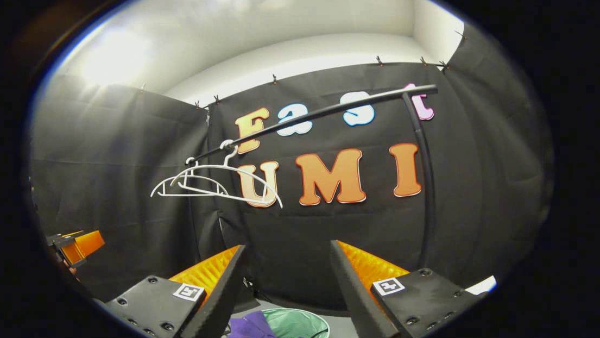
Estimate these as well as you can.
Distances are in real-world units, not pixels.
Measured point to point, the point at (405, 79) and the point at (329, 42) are 153.8 centimeters apart.
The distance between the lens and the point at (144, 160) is 79.9 centimeters.
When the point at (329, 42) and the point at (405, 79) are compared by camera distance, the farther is the point at (329, 42).
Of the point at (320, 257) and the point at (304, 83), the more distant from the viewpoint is the point at (304, 83).
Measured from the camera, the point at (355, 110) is 96.8 centimeters away.
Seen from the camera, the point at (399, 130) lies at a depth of 86.0 centimeters.
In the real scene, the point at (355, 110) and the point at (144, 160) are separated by 140.7 centimeters, point to point.
